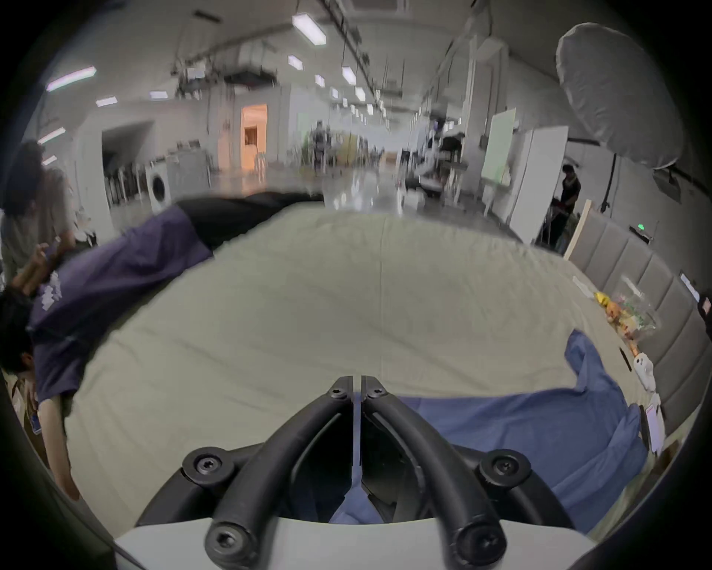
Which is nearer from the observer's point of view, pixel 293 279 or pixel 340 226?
pixel 293 279

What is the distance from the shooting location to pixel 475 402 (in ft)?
0.739

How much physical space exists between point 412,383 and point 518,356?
21.9 centimetres

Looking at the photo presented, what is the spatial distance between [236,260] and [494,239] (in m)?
0.951

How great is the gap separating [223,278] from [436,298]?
0.429 m

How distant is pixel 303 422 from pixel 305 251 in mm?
462

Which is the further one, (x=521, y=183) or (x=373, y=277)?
(x=521, y=183)

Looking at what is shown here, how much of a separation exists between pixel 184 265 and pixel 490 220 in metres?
4.053

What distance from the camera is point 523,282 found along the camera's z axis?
1.672 ft

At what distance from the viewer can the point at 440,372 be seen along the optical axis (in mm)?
264

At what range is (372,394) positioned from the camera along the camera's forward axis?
0.083m

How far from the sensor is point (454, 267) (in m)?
0.516

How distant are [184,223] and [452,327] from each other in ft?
2.072

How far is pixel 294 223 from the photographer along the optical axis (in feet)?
2.114

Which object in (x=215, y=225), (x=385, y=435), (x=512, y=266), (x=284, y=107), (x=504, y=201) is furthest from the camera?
(x=284, y=107)

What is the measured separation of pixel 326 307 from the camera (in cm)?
34.6

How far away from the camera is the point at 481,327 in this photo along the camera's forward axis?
1.122ft

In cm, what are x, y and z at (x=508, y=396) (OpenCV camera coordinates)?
(22.4, 16.3, 22.9)

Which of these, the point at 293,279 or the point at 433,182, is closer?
the point at 293,279

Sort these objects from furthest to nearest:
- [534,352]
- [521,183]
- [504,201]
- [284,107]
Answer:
[284,107] → [504,201] → [521,183] → [534,352]

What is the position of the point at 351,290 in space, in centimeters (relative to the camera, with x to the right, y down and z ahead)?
(-0.8, 0.8, 39.2)

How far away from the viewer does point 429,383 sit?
9.84 inches

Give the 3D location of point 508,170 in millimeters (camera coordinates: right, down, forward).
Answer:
(2562, -1943, 2602)
